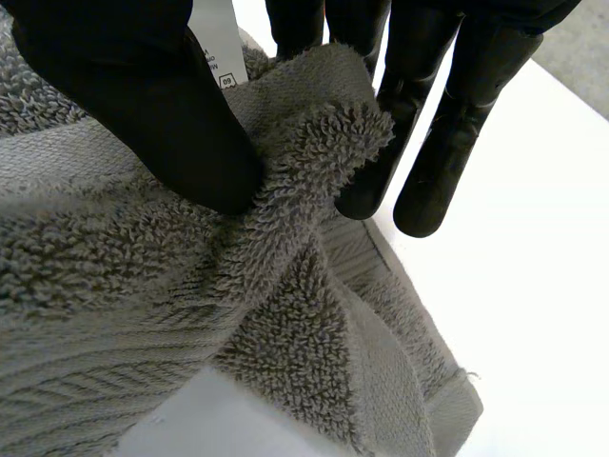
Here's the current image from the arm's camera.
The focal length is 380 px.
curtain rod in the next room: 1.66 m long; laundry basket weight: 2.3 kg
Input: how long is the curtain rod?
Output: 1.66 m
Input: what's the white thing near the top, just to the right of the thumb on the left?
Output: it's a white label with some black print on it.
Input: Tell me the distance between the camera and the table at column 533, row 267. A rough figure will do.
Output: 34 cm
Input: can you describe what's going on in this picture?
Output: a black robotic hand is up close to a crumpled grey terry cloth, with a fold of it between its fingers. the cloth lies on a bright white surface, and a bit of speckled grey shows in the top right corner.
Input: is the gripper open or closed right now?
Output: it's partly closed, with a fold of the cloth between the thumb and fingers.
